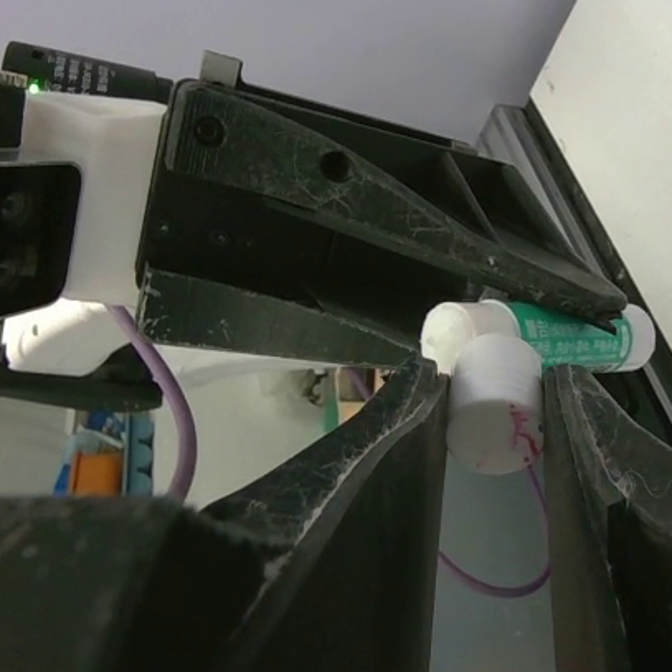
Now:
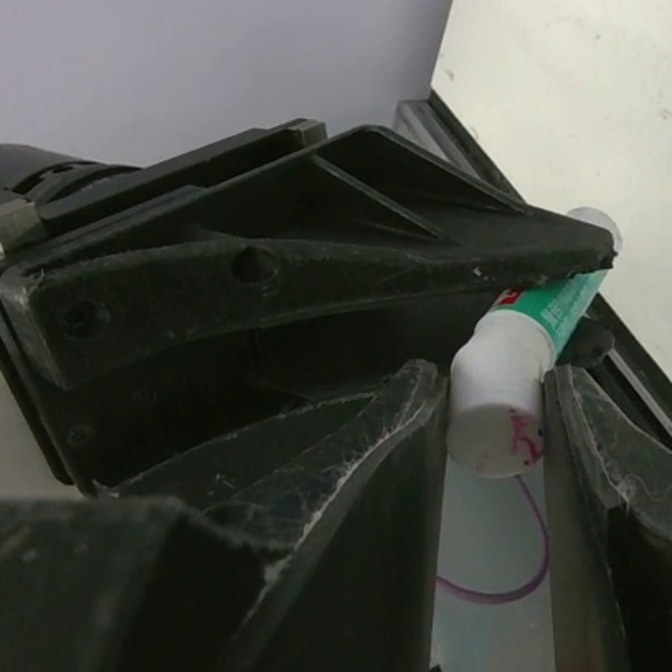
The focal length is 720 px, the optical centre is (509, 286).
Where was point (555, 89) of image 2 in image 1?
[650, 116]
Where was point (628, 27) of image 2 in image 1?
out of view
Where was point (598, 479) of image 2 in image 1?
on the gripper
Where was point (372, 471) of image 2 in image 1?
on the gripper
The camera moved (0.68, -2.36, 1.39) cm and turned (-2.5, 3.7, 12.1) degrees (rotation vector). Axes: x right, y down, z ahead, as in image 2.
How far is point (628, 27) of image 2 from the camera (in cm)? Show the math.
Same point in image 1: out of view, so can't triangulate
Depth ~ 47.6 cm
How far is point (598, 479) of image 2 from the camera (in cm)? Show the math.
Same point in image 1: it moves with the camera, so can't triangulate
Depth ~ 8.2 cm
